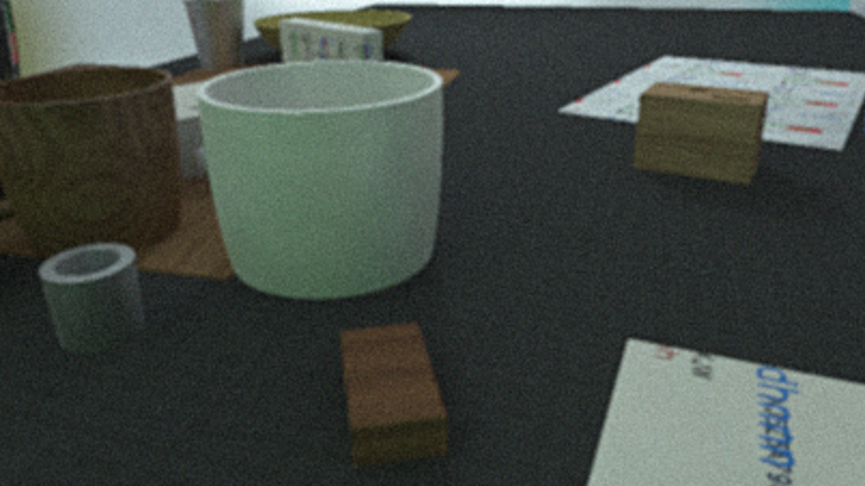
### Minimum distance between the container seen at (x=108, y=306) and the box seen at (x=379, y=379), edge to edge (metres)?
0.086 meters

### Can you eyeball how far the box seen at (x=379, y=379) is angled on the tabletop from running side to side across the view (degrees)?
79°

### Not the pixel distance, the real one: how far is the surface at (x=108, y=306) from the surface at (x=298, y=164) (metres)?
0.087 meters

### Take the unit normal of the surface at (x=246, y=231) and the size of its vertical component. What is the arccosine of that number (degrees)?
85°

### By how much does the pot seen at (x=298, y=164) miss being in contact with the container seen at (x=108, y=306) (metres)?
0.040 meters

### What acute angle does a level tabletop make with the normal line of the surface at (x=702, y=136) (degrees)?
0°

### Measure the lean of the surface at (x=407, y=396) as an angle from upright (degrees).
90°

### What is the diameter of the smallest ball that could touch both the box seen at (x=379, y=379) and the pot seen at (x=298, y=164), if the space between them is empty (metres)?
0.046 meters

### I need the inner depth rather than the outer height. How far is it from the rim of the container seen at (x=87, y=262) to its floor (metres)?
0.025 meters

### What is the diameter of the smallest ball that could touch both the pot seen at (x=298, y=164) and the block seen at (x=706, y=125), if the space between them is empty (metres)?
0.162 meters

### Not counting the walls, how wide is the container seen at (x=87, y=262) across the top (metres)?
0.023 meters

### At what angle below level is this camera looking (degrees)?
25°

